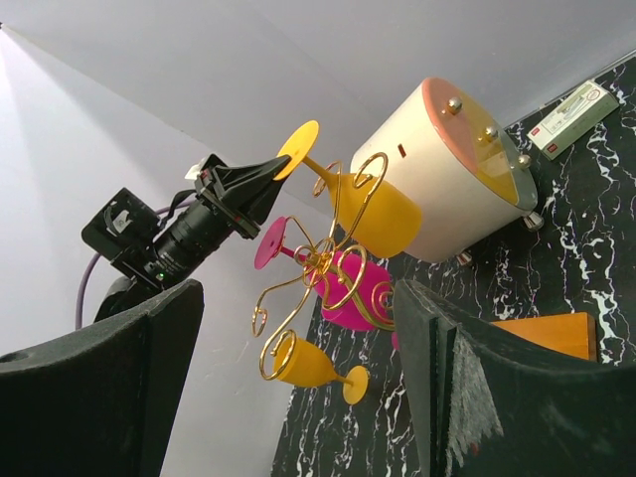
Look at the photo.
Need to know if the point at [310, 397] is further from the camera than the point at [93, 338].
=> Yes.
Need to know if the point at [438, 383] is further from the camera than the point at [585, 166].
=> No.
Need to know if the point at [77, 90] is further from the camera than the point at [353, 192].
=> Yes.
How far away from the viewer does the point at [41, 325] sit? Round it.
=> 30 in.
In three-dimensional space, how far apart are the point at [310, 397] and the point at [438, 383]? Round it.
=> 33 in.
